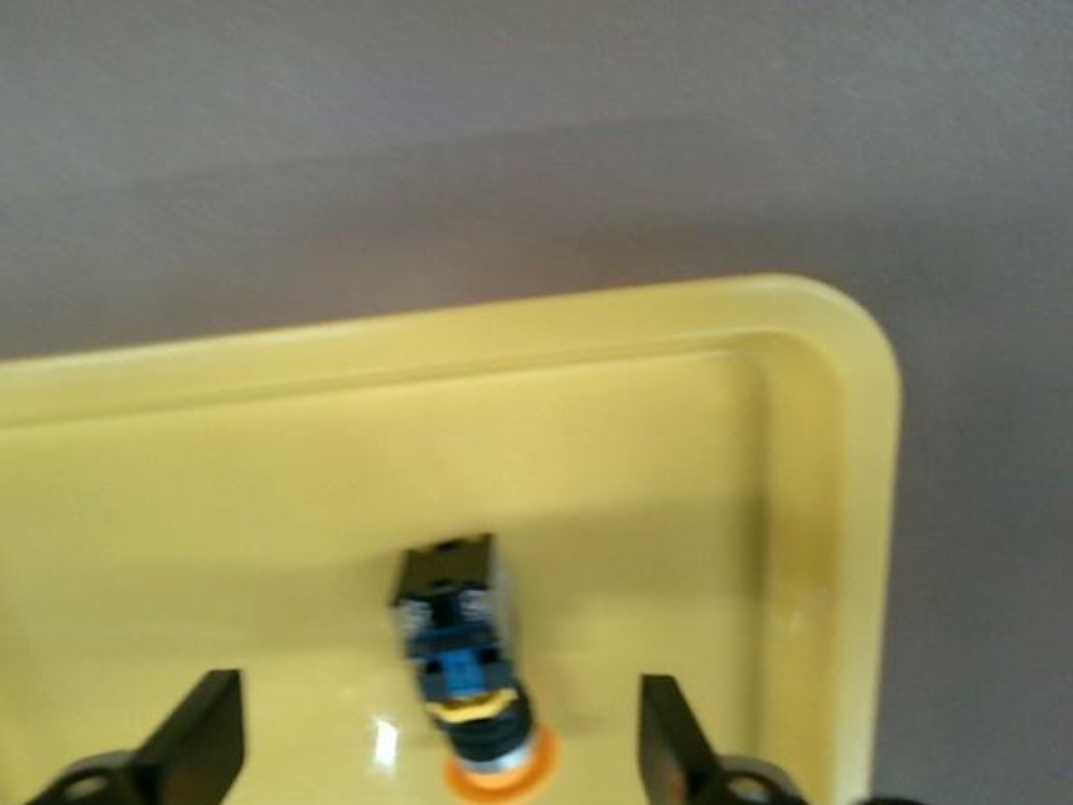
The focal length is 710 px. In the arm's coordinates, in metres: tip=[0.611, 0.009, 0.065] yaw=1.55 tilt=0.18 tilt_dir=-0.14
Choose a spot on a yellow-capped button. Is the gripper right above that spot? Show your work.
Yellow-capped button: pixel (465, 673)
Spot straight below the gripper: (458, 625)
Error right in the picture ≈ 0.002 m
Error up in the picture ≈ -0.015 m
Picture right, in the arm's axes = (cos(yaw), sin(yaw)) = (cos(1.55), sin(1.55)) = (0.021, 1.000)
Picture up, in the arm's axes = (-sin(yaw), cos(yaw)) = (-1.000, 0.021)
Move = error right × picture right + error up × picture up = 0.002 × (0.021, 1.000) + (-0.015) × (-1.000, 0.021) = (0.015, 0.002) m
New position = tip + move = (0.611, 0.009) + (0.015, 0.002) = (0.626, 0.011) m
Length of the move = √(0.015² + 0.002²) = 0.015 m
Lined up (within 0.02 m)? 0.015 < 0.02, so yes
